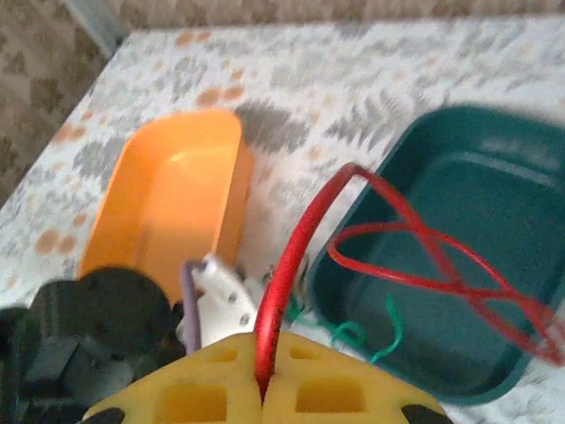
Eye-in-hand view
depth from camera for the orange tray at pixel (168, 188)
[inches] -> 22.2 inches
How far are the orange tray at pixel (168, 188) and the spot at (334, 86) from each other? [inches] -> 9.9 inches
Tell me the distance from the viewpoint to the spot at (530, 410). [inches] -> 13.2 inches
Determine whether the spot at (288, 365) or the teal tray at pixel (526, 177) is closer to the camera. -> the spot at (288, 365)
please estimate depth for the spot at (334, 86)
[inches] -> 22.4 inches
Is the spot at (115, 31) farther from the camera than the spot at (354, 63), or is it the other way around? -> the spot at (115, 31)
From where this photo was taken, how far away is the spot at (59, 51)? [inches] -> 31.0 inches
